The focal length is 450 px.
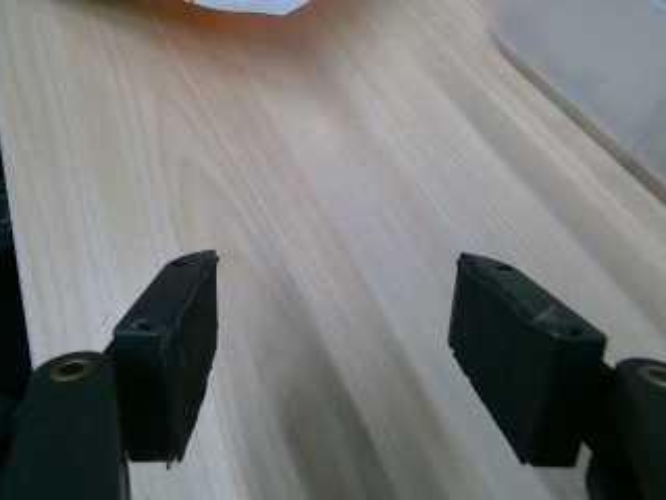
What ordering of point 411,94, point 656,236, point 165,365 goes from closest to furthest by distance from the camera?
point 165,365 → point 656,236 → point 411,94

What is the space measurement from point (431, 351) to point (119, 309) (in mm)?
101

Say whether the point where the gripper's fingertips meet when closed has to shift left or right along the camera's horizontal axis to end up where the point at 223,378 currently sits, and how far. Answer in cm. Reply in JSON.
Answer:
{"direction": "left", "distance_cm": 3.1}

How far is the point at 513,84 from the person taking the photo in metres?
0.18

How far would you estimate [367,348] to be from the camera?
0.14 meters

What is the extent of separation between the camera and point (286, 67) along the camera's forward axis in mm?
191

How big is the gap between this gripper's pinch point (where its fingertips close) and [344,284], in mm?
35

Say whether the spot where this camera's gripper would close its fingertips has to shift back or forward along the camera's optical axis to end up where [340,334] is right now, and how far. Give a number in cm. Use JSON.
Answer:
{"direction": "forward", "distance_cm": 2.7}

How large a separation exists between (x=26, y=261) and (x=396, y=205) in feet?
0.44

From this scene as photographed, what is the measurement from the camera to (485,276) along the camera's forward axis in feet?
0.30

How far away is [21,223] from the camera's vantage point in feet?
0.53

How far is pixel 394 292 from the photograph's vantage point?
0.14 meters

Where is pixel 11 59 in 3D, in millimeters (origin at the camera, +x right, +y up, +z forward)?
(-155, 92, 203)

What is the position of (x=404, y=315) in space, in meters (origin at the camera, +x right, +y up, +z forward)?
(0.022, -0.020, 0.142)

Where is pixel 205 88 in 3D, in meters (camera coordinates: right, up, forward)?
(-0.055, 0.069, 0.188)

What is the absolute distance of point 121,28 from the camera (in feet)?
0.69

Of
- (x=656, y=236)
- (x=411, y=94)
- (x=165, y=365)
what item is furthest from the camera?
(x=411, y=94)

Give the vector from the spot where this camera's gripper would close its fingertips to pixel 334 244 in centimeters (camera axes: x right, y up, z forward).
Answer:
(0.2, 1.0, 4.1)

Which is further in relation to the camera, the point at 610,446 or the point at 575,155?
the point at 575,155

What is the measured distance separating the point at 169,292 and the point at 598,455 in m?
0.07

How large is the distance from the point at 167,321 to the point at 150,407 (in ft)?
0.04

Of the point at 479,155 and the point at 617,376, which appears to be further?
the point at 479,155

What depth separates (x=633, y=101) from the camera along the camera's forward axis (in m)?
0.17

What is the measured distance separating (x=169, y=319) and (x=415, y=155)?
0.12 meters

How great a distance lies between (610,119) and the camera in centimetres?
16.9

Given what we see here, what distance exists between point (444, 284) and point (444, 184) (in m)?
0.04

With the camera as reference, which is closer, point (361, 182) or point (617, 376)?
point (617, 376)
